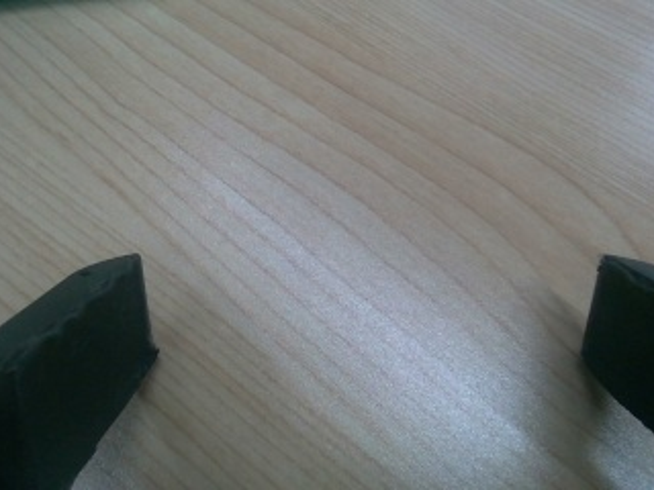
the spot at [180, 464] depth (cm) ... 8.7
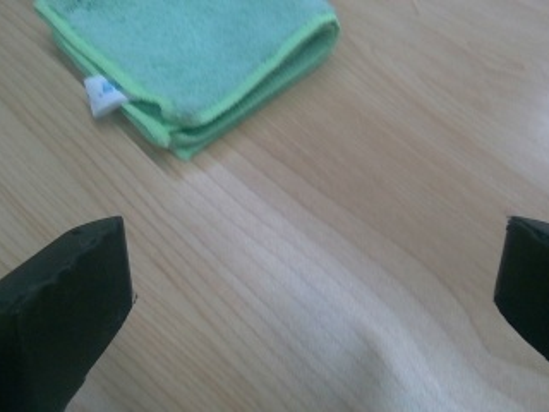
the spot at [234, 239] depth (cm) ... 16.6
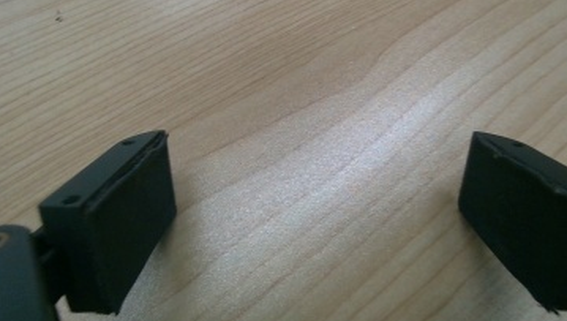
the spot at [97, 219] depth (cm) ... 6.3
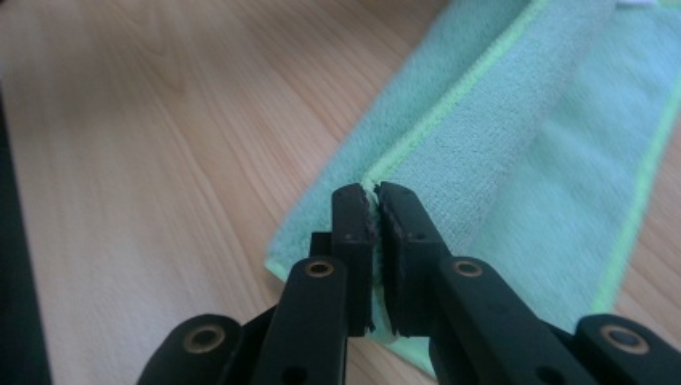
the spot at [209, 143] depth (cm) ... 18.9
